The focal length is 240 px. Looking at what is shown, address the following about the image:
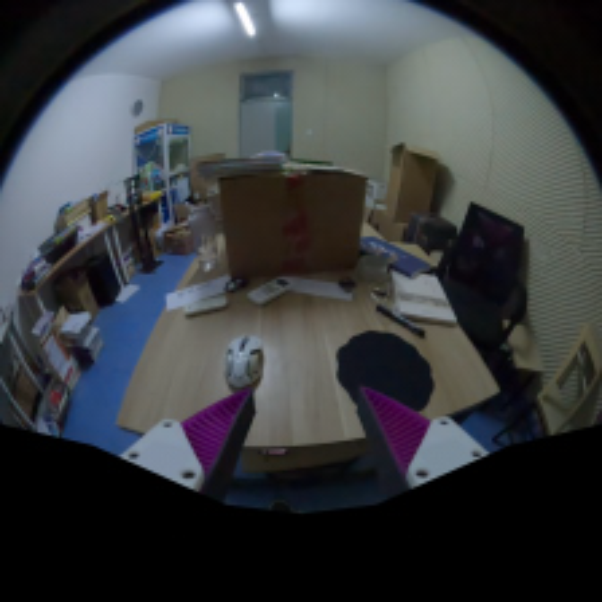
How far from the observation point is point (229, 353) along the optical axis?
1.393 ft

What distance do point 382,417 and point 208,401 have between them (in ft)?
1.167

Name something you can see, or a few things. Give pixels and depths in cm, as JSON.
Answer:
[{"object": "big brown cardboard box", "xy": [291, 221], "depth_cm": 62.8}, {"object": "round light-wood table", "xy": [323, 364], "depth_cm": 44.9}, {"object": "black office chair", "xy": [490, 264], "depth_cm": 112.1}]

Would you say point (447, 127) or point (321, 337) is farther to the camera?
point (447, 127)

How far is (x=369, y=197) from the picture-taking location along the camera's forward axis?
300.8 centimetres

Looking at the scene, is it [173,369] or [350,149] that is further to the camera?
[350,149]

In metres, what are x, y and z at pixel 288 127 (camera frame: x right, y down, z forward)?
(-0.196, -2.714, 2.951)

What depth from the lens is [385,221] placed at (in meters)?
2.299

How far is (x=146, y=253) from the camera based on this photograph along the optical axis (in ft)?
7.397

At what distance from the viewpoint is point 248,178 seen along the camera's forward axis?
537 millimetres

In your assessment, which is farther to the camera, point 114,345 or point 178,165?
point 178,165

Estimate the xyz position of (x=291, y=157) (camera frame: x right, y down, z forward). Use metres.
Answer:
(-0.156, -2.274, 3.239)

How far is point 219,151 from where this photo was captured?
3.084 m

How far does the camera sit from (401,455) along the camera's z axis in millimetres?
73

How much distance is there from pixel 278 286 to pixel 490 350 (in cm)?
103.9

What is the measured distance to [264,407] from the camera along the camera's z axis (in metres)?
0.370

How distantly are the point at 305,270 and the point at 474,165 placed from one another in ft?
6.238

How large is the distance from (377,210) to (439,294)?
214.9 centimetres
